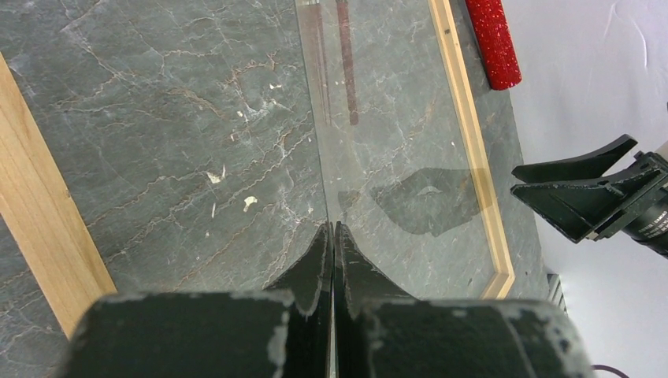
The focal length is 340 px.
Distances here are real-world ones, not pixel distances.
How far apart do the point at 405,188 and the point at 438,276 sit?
0.099 metres

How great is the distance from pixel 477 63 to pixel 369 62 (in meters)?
0.241

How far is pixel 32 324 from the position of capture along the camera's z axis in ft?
0.424

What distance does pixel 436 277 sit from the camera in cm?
33.7

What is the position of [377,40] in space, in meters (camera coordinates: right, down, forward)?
(0.034, -0.134, 0.304)

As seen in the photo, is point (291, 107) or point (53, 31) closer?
point (53, 31)

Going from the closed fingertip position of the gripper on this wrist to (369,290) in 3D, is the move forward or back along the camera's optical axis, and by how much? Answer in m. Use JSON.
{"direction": "back", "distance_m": 0.071}

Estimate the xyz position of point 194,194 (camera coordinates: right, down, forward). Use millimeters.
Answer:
(-76, 2, 177)

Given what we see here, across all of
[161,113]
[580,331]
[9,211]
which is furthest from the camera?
[580,331]

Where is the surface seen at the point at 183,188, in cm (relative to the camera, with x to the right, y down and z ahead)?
(-7.9, -0.1, 17.3)

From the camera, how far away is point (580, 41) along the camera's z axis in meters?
0.501

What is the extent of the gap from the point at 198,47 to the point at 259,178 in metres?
0.079

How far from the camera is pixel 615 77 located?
49.1cm

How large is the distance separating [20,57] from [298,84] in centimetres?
14.2

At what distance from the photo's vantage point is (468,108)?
408 millimetres

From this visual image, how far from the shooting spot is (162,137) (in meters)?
0.169

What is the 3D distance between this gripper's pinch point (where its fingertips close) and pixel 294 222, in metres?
0.076

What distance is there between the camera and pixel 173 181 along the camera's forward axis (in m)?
0.170

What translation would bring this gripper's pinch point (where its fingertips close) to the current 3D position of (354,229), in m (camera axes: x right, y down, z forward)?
(0.014, 0.012, 0.111)

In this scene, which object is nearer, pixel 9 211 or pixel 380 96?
pixel 9 211

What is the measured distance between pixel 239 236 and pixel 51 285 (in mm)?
84

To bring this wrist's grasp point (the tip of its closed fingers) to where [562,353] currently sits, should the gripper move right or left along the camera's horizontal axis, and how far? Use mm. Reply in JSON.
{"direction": "right", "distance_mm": 22}

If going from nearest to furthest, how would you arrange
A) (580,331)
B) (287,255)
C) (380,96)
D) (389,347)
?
(389,347), (287,255), (380,96), (580,331)

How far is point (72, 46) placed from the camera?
0.145 m

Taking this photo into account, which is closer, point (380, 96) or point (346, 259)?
point (346, 259)

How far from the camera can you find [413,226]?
31.5cm

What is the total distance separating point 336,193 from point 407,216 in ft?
0.298
